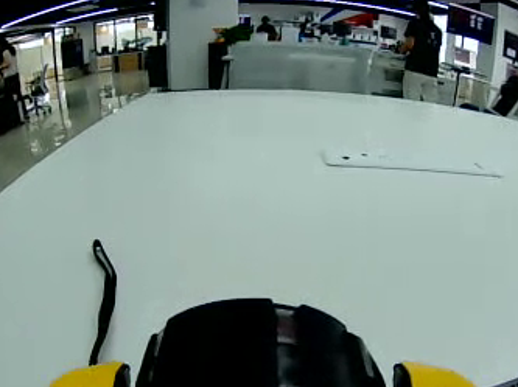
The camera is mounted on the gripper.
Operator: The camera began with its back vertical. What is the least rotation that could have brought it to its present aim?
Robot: 27 deg
